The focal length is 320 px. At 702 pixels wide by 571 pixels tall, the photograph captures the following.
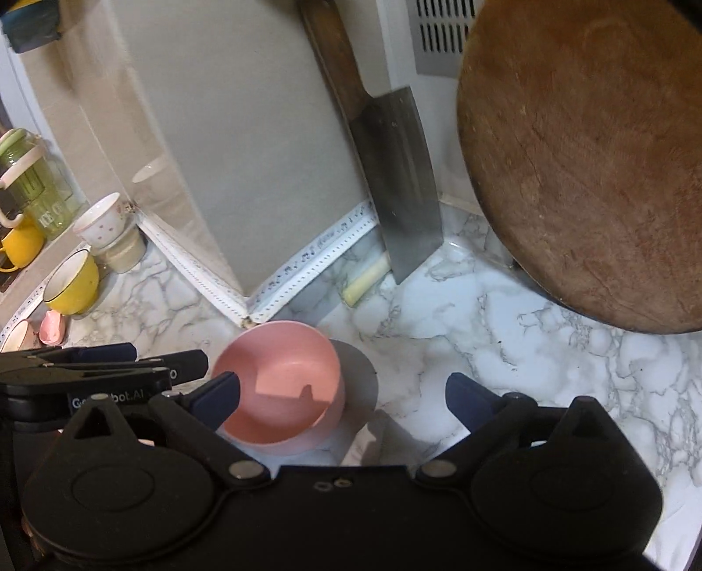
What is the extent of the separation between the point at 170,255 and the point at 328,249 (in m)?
0.232

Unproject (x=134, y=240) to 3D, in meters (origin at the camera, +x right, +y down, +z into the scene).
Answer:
(-0.379, -0.106, 0.498)

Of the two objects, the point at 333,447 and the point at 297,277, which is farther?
the point at 297,277

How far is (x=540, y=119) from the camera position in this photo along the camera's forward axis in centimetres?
16.7

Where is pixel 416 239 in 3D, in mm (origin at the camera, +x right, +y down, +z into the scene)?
(78, -65, 349)

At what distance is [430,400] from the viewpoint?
0.265 metres

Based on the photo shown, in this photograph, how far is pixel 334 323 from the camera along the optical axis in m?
0.340

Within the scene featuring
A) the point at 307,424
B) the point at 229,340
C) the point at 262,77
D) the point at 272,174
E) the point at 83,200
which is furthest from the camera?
the point at 83,200

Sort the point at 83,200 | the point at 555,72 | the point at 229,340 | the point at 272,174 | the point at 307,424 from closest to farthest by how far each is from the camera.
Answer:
the point at 555,72, the point at 272,174, the point at 307,424, the point at 229,340, the point at 83,200

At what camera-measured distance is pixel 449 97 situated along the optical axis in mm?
262

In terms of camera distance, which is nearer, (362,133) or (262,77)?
(262,77)

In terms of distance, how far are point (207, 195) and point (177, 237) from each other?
17.7cm

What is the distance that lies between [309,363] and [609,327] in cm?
31.6

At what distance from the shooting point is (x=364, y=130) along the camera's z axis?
0.832 feet

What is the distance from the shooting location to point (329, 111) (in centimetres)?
25.5

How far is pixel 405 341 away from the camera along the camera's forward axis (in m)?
0.309

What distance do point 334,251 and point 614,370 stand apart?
0.311 meters

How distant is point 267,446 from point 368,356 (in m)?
0.133

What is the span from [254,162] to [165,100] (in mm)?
88

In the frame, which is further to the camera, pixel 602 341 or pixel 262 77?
pixel 602 341

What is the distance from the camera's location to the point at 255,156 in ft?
0.741

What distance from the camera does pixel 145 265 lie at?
0.502 meters

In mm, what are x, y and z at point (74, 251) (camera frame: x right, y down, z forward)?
(-541, -93, 486)
